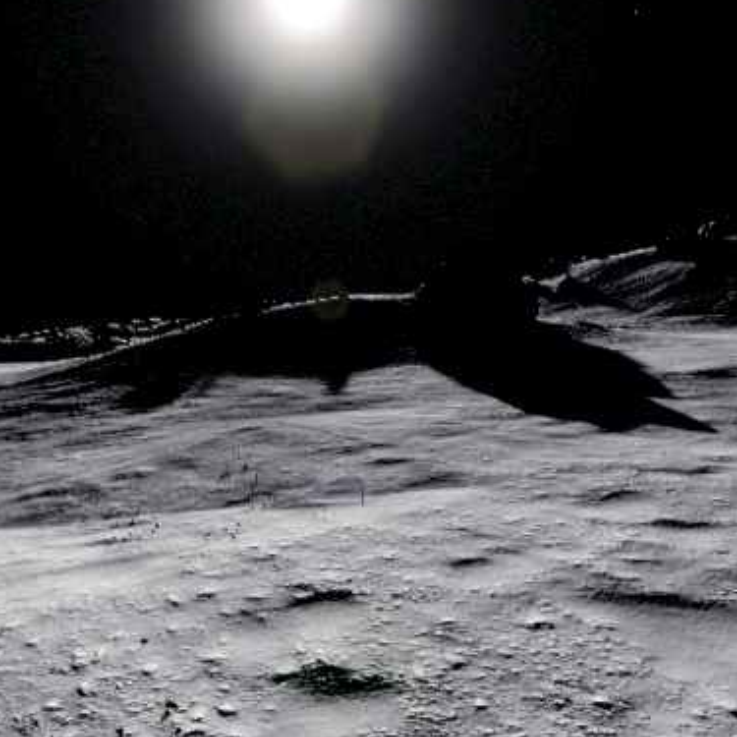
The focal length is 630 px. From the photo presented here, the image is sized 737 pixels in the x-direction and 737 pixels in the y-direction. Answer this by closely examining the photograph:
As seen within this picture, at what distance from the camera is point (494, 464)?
880cm

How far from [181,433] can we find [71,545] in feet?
22.8

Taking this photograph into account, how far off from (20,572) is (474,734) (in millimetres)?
4461

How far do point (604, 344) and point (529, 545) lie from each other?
20.4 m

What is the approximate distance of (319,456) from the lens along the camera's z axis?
994 cm

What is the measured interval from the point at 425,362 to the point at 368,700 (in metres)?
18.4

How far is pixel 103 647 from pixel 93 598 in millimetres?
801

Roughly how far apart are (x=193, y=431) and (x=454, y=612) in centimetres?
1018

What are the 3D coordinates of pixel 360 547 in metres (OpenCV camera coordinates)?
(-0.08, 1.61, 5.58)

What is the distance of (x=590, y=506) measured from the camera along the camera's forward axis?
6802 millimetres

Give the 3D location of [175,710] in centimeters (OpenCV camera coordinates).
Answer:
(-102, 181, 321)

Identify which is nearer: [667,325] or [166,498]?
[166,498]

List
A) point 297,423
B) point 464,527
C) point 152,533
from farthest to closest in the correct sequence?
point 297,423, point 152,533, point 464,527

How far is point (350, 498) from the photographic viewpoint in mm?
7922

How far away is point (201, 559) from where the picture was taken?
5368 mm

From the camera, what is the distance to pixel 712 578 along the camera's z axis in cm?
484

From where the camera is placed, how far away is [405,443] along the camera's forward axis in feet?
34.3

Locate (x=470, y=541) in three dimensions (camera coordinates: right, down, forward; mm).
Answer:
(912, 1585, 5717)

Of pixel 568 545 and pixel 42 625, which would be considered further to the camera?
pixel 568 545

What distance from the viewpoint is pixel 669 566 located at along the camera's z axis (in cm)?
508

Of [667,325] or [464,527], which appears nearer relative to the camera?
[464,527]

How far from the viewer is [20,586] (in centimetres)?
503

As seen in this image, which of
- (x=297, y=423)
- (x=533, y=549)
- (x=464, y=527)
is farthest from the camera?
(x=297, y=423)
